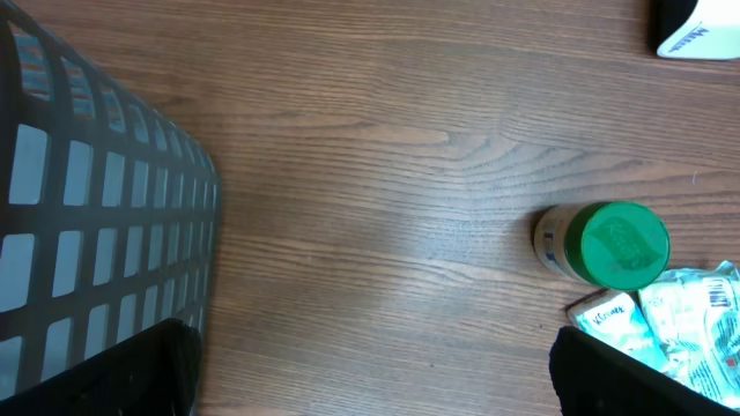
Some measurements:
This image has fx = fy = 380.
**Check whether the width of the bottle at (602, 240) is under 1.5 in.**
No.

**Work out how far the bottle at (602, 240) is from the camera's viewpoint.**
Around 10.7 in.

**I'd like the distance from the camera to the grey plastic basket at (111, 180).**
Around 6.8 in.

